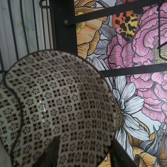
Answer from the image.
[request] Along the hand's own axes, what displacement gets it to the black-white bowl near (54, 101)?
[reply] left: 3.8 cm, up: 1.7 cm, forward: 4.3 cm
